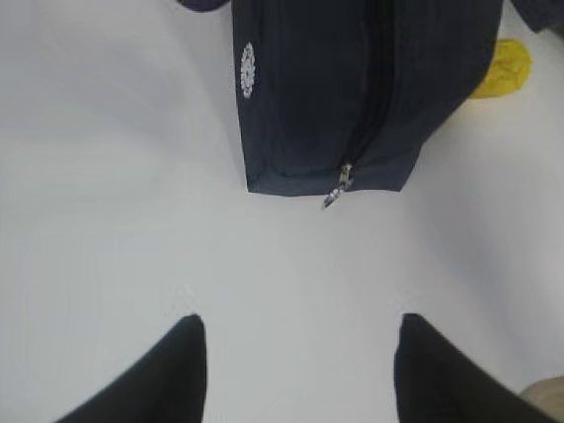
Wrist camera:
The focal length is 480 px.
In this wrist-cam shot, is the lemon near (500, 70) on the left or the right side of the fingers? right
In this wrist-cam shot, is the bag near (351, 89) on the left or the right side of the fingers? right
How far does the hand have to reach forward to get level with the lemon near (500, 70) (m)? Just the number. 0.32
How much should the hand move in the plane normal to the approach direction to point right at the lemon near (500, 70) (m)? right: 0.16; up: 0.05
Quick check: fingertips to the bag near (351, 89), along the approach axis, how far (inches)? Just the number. 7
